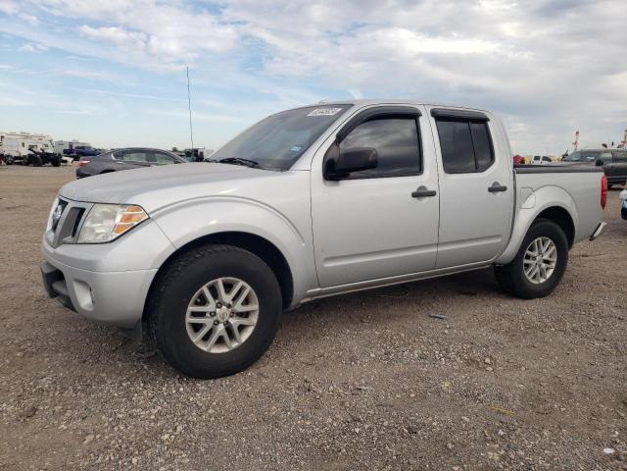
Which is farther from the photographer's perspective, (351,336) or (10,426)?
(351,336)

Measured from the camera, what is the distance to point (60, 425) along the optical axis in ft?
8.16

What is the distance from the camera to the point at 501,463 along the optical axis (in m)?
2.21

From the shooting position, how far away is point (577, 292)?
15.8 ft

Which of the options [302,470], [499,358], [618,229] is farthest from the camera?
[618,229]

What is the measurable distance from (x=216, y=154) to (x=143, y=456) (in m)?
2.56

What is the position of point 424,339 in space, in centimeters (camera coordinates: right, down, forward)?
(83, 78, 362)

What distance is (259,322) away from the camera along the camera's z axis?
3.04 metres

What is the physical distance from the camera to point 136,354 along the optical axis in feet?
10.8

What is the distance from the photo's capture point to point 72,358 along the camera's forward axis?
3.23 metres

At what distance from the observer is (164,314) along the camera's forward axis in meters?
2.71

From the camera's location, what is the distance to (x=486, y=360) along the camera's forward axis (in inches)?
129

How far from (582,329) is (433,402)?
1.86 metres

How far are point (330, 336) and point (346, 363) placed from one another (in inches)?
18.9

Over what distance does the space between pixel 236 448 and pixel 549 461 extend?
1.46 metres

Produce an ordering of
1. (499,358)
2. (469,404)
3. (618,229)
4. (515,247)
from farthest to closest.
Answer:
(618,229) → (515,247) → (499,358) → (469,404)

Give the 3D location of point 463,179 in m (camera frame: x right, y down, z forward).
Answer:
(1.22, -0.46, 3.90)

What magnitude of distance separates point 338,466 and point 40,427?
1534 mm

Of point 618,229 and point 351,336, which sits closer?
point 351,336

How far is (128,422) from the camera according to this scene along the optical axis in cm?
253

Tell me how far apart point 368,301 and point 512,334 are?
49.8 inches

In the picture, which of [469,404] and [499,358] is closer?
[469,404]

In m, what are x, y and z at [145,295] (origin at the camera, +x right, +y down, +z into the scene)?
(-0.93, 0.33, 2.68)
